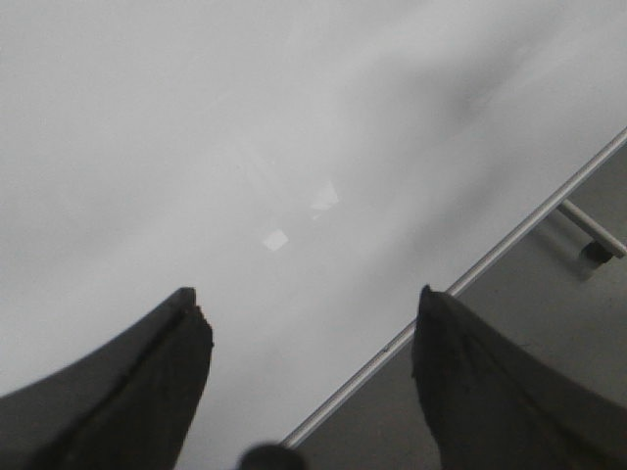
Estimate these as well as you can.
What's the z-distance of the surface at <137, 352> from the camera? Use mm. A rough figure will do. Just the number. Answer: 82
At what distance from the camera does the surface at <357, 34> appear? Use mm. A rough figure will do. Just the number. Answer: 308
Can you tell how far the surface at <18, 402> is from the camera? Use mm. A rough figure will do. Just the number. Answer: 68
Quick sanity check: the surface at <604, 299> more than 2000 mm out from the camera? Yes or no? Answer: no
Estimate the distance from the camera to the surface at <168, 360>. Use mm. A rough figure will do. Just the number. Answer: 90
